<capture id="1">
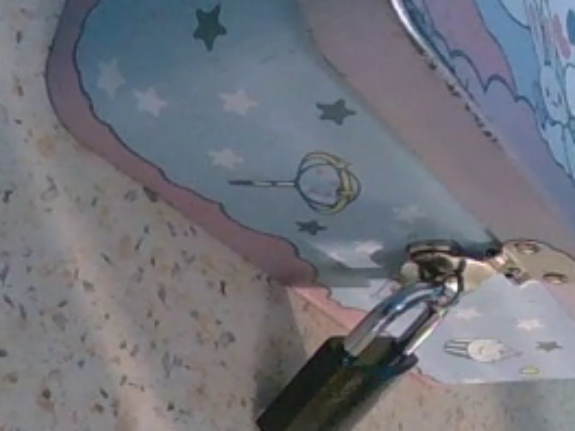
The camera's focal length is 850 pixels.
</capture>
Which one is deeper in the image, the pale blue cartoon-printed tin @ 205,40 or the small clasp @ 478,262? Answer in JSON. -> {"answer": "small clasp"}
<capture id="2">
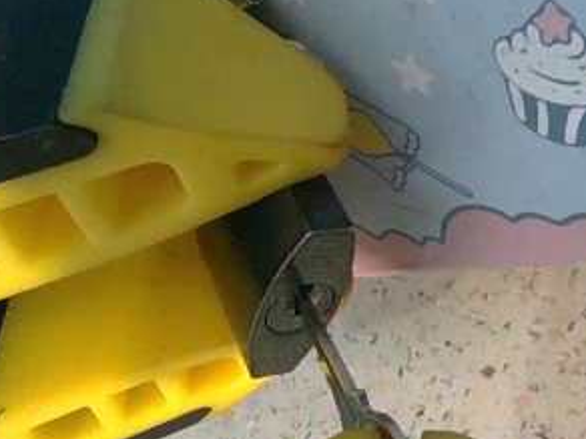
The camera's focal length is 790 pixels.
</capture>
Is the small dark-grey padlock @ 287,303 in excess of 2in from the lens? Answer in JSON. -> {"answer": true}
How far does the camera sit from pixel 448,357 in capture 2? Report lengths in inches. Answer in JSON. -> {"answer_in": 8.2}
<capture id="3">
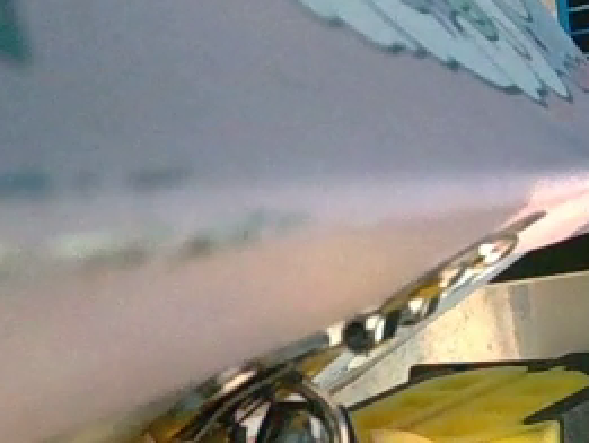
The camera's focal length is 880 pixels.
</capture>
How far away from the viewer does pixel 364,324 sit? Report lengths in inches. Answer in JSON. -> {"answer_in": 3.5}
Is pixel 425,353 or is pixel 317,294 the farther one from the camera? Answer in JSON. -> {"answer": "pixel 425,353"}
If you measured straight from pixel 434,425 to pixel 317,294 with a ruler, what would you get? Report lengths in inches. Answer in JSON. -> {"answer_in": 2.6}
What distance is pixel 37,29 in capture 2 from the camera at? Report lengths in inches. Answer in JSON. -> {"answer_in": 3.8}
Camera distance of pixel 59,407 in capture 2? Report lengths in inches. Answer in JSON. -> {"answer_in": 4.6}
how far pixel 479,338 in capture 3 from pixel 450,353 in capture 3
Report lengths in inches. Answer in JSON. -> {"answer_in": 1.5}
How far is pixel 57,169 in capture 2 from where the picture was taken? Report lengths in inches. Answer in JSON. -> {"answer_in": 3.5}
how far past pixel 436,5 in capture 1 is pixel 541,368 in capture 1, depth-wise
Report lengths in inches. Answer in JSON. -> {"answer_in": 4.2}
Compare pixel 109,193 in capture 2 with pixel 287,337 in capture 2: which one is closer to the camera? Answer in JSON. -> {"answer": "pixel 109,193 in capture 2"}
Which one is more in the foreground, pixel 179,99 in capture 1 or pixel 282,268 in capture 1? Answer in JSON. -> {"answer": "pixel 179,99 in capture 1"}
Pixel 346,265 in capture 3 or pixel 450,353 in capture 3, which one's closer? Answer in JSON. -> {"answer": "pixel 346,265 in capture 3"}
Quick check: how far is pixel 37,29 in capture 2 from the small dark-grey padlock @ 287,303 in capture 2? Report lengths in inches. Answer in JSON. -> {"answer_in": 1.9}
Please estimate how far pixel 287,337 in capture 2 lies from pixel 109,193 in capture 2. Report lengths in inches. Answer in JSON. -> {"answer_in": 1.5}
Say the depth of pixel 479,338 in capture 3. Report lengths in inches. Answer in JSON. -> {"answer_in": 16.3}
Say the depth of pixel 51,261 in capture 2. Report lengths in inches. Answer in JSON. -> {"answer_in": 3.8}
